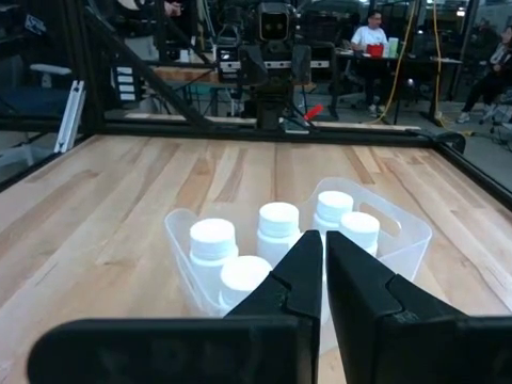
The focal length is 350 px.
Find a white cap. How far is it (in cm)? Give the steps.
Location: (280, 213)
Opposite edges: (259, 220), (298, 220)
Apparent size = 298 − 259 = 39 px
Physical size ≈ 3.5 cm
Depth = focal length × physical size ÷ apparent size = 350 × 3.5 ÷ 39 = 31.4 cm
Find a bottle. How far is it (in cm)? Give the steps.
Location: (360, 225)
Opposite edges: (343, 215), (377, 239)
Apparent size = √((377 − 343)² + (239 − 215)²) = 42 px
Physical size ≈ 3.7 cm
Depth = focal length × physical size ÷ apparent size = 350 × 3.7 ÷ 42 = 30.8 cm
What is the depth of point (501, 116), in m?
4.280
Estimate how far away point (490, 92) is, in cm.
405.0
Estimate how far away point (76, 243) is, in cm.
38.2
